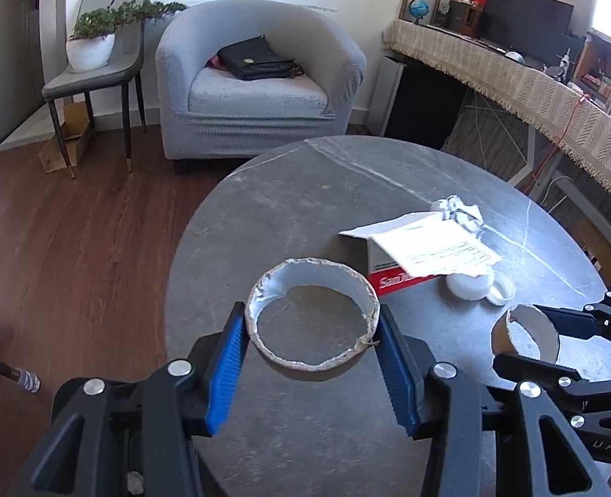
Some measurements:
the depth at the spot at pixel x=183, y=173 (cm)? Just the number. 113.2
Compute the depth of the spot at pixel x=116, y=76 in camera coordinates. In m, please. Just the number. 0.812
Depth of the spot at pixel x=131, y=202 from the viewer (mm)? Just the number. 973
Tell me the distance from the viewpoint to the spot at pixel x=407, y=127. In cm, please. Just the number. 149.2
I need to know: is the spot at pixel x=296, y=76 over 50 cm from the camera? Yes
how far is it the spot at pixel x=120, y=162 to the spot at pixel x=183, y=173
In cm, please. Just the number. 34.8
